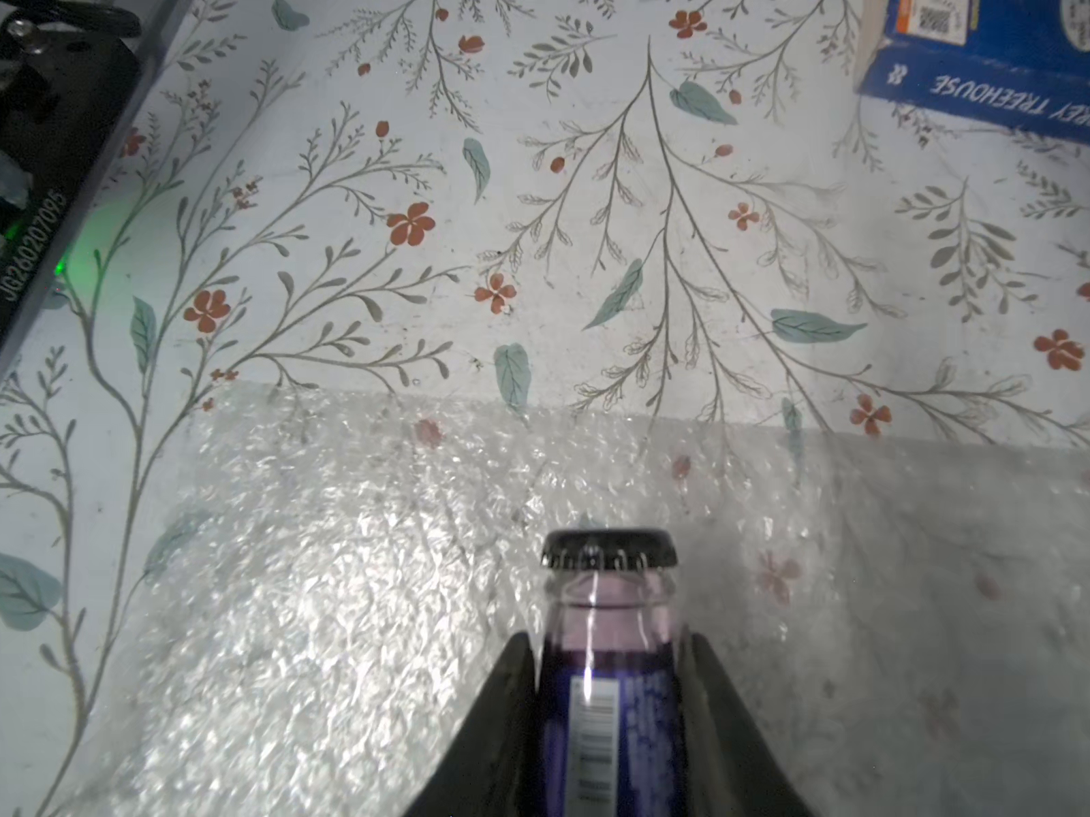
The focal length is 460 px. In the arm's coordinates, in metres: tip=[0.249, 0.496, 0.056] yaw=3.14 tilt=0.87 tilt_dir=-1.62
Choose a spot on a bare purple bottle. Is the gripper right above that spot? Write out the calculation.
Bare purple bottle: pixel (608, 747)
Spot straight below the gripper: (615, 662)
Offset right in the picture ≈ -0.002 m
Offset up in the picture ≈ -0.007 m
Picture right, in the arm's axes = (cos(yaw), sin(yaw)) = (cos(3.14), sin(3.14)) = (-1.000, 0.002)
Picture up, in the arm's axes = (-sin(yaw), cos(yaw)) = (-0.002, -1.000)
Move = offset right × picture right + offset up × picture up = -0.002 × (-1.000, 0.002) + (-0.007) × (-0.002, -1.000) = (0.002, 0.007) m
New position = tip + move = (0.249, 0.496) + (0.002, 0.007) = (0.251, 0.503) m
Length of the move = √(0.002² + 0.007²) = 0.007 m
Lined up (within 0.02 m)? 0.007 < 0.02, so yes
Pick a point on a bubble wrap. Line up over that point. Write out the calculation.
Bubble wrap: pixel (994, 631)
Spot straight below the gripper: (615, 662)
Offset right in the picture ≈ 0.115 m
Offset up in the picture ≈ 0.005 m
Picture right, in the arm's axes = (cos(yaw), sin(yaw)) = (cos(3.14), sin(3.14)) = (-1.000, 0.002)
Picture up, in the arm's axes = (-sin(yaw), cos(yaw)) = (-0.002, -1.000)
Move = offset right × picture right + offset up × picture up = 0.115 × (-1.000, 0.002) + 0.005 × (-0.002, -1.000) = (-0.115, -0.005) m
New position = tip + move = (0.249, 0.496) + (-0.115, -0.005) = (0.134, 0.491) m
Length of the move = √((-0.115)² + (-0.005)²) = 0.115 m
Lined up already (within 0.02 m)? 0.115 ≥ 0.02, so no
